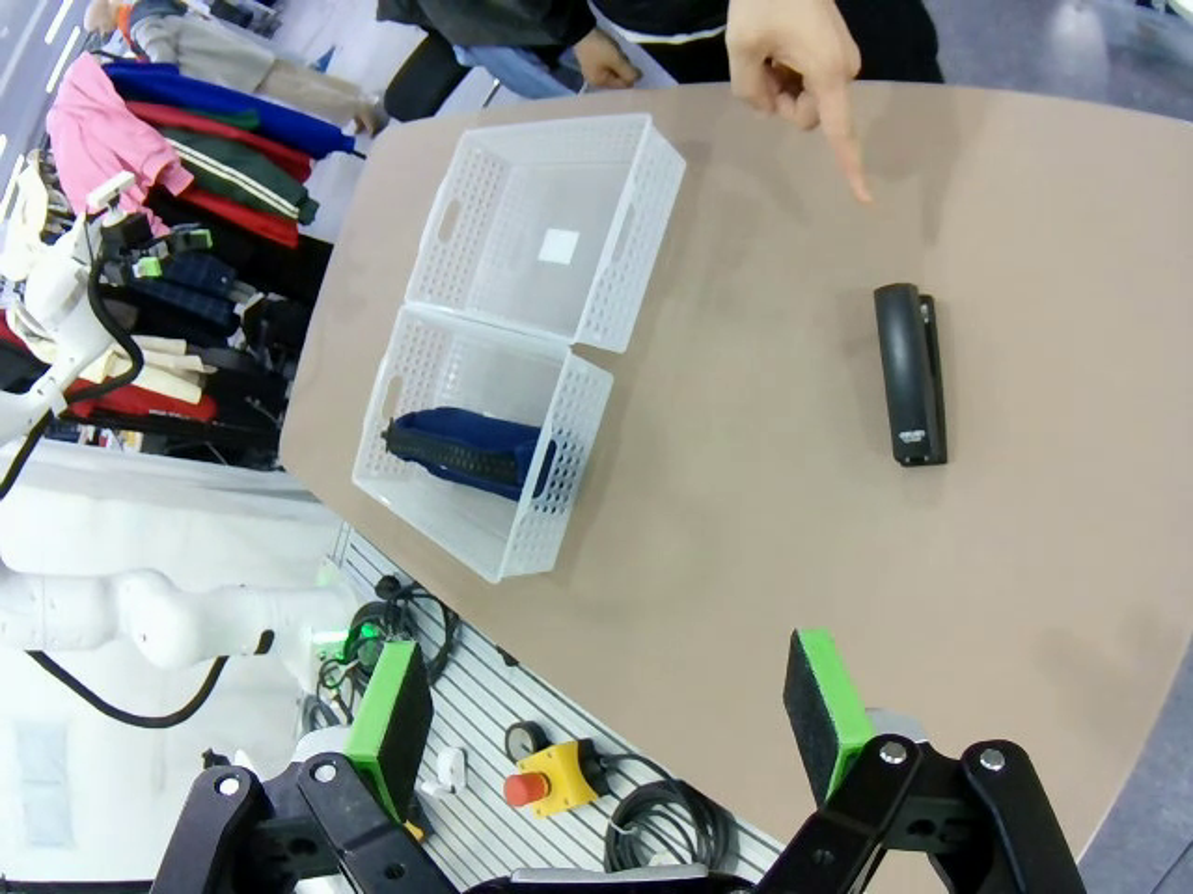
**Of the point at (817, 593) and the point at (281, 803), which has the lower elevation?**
point at (817, 593)

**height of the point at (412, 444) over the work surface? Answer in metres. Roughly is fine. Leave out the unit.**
0.09

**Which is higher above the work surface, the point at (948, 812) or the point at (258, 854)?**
point at (258, 854)

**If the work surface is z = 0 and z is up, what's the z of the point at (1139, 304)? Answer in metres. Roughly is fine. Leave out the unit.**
0.00

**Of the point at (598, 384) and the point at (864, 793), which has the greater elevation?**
point at (864, 793)

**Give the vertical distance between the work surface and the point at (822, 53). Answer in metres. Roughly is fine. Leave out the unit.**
0.15

